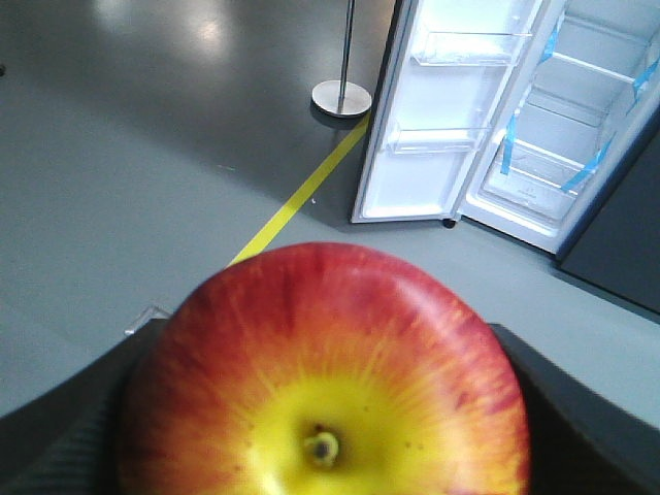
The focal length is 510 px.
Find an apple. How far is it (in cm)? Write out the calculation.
Location: (322, 368)
Edge pixels: (136, 368), (510, 368)
Apparent span = 510 - 136 = 374 px
Physical span ≈ 6.7 cm
Depth = focal length * physical span / apparent span = 510 * 6.7 / 374 = 9.1 cm
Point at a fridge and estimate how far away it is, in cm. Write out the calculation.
Location: (514, 103)
Edge pixels: (376, 91), (640, 131)
Apparent span = sqrt((640 - 376)^2 + (131 - 91)^2) = 267 px
Physical span ≈ 73.0 cm
Depth = focal length * physical span / apparent span = 510 * 73.0 / 267 = 139.4 cm
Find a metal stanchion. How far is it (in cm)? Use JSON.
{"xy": [342, 98], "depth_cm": 225.2}
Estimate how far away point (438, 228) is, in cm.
180.9
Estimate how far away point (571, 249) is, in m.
1.638
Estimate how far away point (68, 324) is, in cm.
139.4
